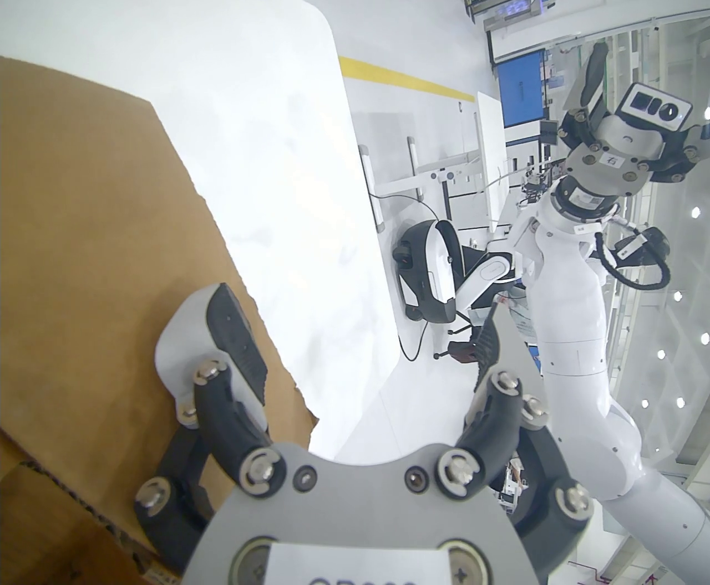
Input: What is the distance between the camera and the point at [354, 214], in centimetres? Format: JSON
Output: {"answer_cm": 42.8}
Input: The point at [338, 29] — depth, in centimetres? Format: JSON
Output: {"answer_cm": 132.7}
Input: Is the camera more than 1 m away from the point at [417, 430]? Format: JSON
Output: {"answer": true}
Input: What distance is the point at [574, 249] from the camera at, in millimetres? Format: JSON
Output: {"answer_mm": 313}
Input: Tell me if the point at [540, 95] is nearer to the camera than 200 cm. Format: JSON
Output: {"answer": false}
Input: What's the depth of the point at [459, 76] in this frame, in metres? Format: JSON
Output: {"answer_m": 2.916}
